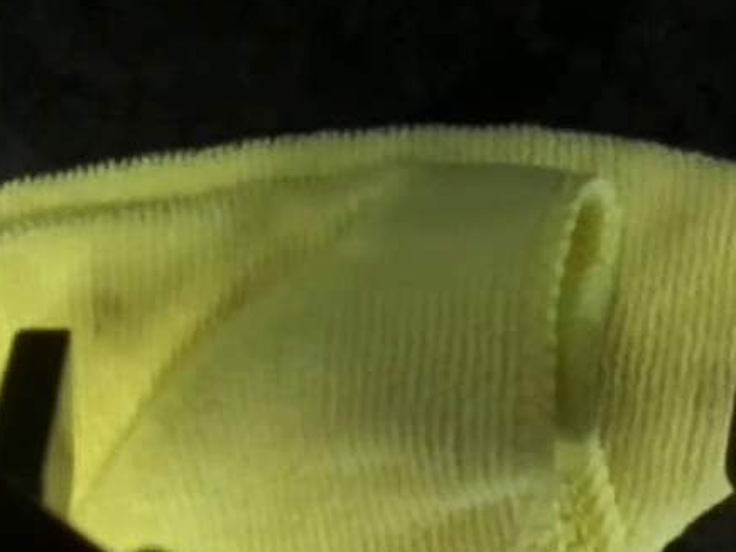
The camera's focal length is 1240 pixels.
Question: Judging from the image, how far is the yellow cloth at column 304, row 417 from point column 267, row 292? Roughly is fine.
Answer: About 20 mm.

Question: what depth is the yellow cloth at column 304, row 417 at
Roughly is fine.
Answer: It's roughly 173 mm from the lens.

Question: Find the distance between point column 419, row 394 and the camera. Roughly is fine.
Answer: It's 172 mm away.

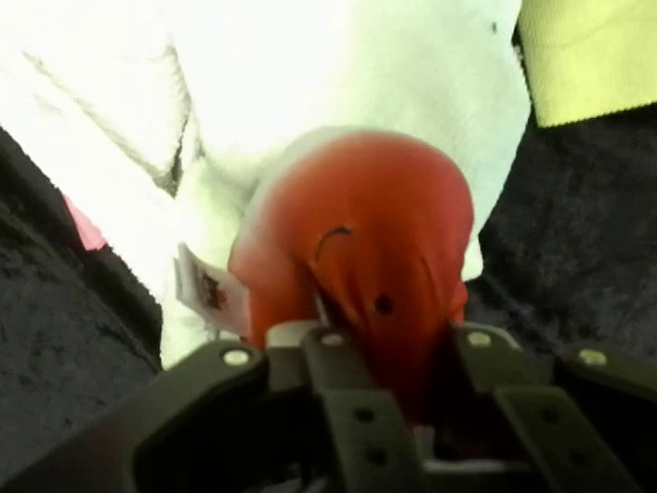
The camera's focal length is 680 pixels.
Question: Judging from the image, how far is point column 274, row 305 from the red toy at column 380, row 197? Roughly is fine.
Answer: About 33 mm.

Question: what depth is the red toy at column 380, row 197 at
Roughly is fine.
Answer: It's roughly 144 mm from the lens.

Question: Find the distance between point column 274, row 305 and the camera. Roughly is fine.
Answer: It's 149 mm away.

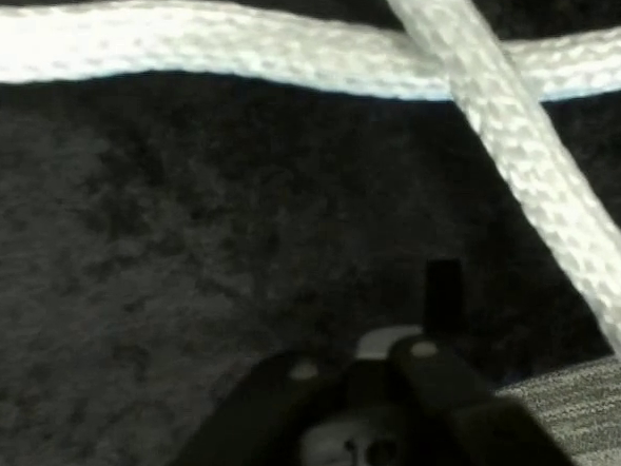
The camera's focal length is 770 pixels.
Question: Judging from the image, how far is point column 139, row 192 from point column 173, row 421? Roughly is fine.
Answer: About 63 mm.

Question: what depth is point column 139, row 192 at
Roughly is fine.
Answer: It's roughly 182 mm from the lens.

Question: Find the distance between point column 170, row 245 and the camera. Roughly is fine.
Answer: It's 188 mm away.

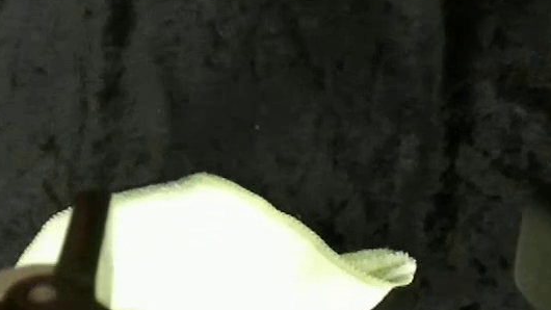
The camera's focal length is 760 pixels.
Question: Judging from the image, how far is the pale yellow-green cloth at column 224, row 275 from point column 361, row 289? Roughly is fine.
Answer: About 68 mm.

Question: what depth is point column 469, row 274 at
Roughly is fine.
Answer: It's roughly 422 mm from the lens.

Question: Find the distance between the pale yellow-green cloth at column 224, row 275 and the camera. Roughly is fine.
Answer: It's 384 mm away.

